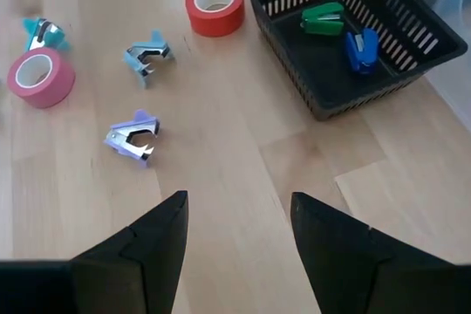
Of the red tape roll @ (215, 16) and the pink tape roll @ (41, 74), which is farther away from the fingertips on the gripper?
pink tape roll
Considering only straight-line distance, is the blue stapler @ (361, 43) within 32 centimeters of the gripper's fingertips?
yes
Is the black basket @ (421, 43) positioned to the right of the end effector?
yes
